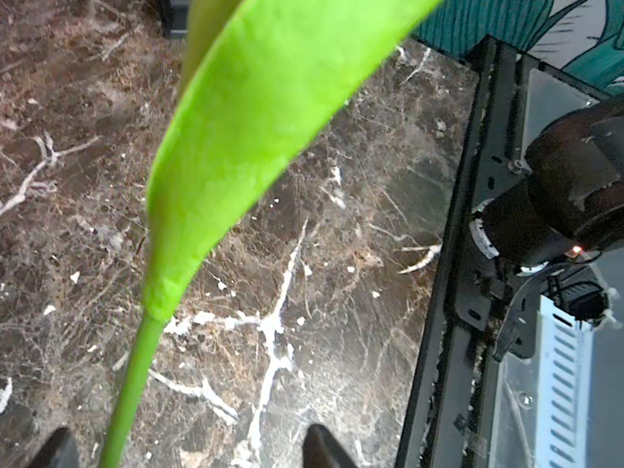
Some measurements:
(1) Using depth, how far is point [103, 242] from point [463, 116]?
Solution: 16.7 inches
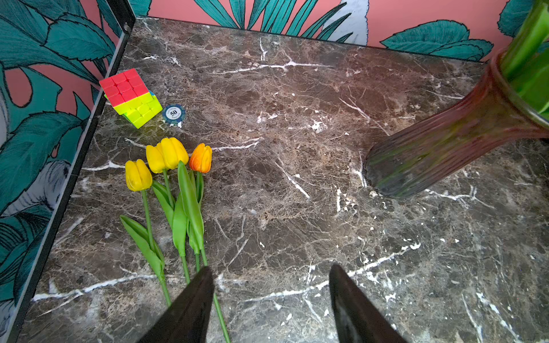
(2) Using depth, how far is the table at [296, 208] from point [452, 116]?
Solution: 9.1 inches
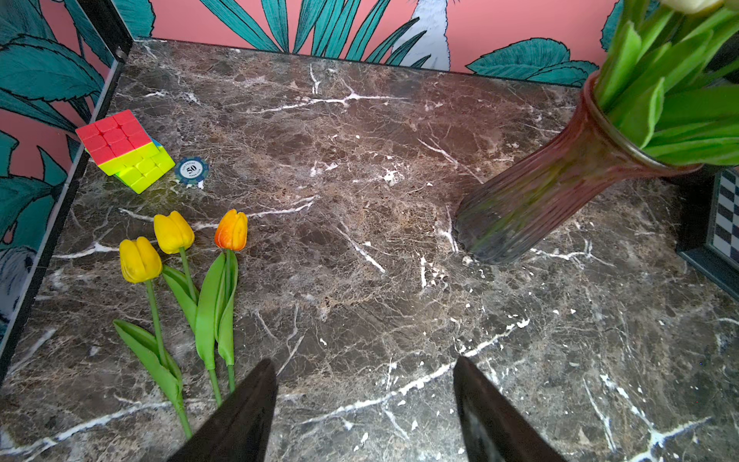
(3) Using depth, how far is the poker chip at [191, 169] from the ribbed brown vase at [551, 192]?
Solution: 16.6 inches
